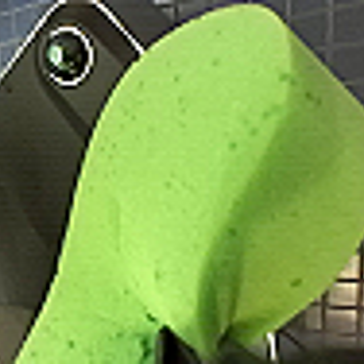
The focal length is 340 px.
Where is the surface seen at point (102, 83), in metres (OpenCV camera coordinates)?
(-0.083, -0.103, 0.346)

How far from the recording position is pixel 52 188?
36.7cm

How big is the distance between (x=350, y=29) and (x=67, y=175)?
43.4cm

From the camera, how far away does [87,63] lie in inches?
13.47

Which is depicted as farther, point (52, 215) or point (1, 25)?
point (1, 25)

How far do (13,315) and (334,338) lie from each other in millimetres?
537

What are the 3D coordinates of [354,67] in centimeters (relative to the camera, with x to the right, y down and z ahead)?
(23.7, -16.0, 51.9)

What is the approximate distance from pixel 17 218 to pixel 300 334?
1.705 ft

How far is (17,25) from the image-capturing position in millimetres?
599

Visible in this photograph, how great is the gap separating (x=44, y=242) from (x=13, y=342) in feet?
0.381

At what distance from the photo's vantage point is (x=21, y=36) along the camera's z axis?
0.603 m

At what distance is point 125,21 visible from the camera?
0.334 m

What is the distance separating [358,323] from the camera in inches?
23.83

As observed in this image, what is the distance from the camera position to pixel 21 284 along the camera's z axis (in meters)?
0.440

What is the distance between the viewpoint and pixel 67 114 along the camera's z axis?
14.18 inches

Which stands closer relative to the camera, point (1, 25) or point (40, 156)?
point (40, 156)

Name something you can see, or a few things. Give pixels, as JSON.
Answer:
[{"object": "bright green sponge", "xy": [226, 195]}]

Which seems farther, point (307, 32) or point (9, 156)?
point (307, 32)
